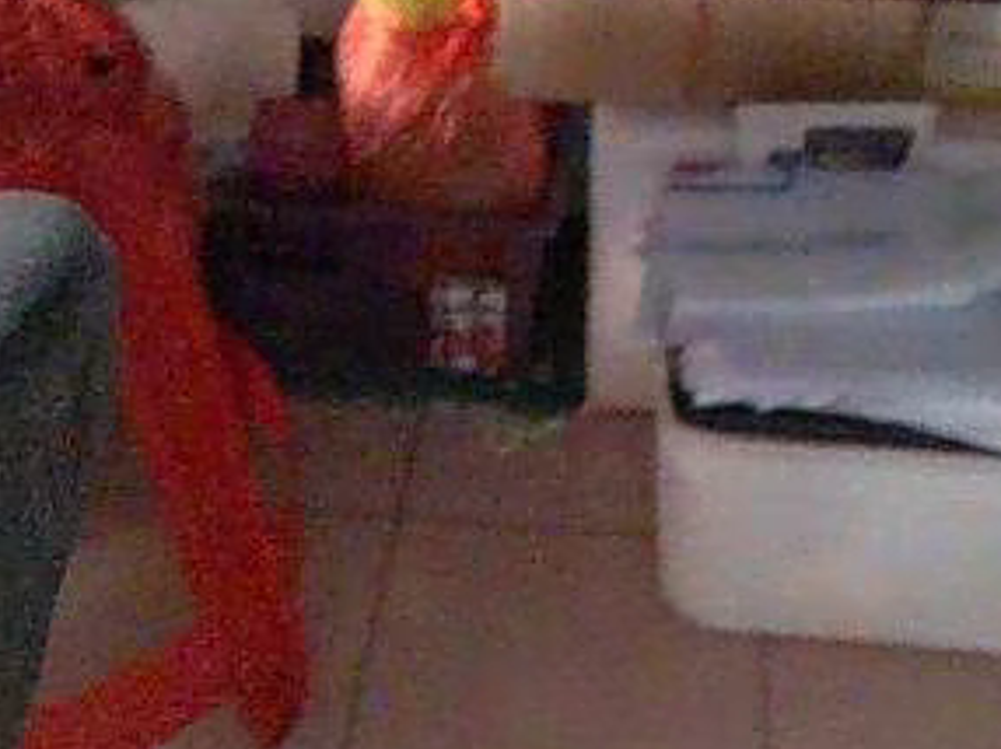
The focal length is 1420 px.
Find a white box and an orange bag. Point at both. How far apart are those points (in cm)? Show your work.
White box: pixel (796, 540), depth ≈ 92.1 cm
Orange bag: pixel (439, 131), depth ≈ 107.8 cm
Difference in the image plane ≈ 36.2 cm
Depth difference = 107.8 − 92.1 = 15.7 cm
Straight-line distance = √(difference in the image plane² + depth difference²) = √(36.2² + 15.7²) = 39.5 cm
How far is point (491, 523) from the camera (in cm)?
109.3
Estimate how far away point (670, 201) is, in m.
0.968
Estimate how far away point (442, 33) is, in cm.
107.5
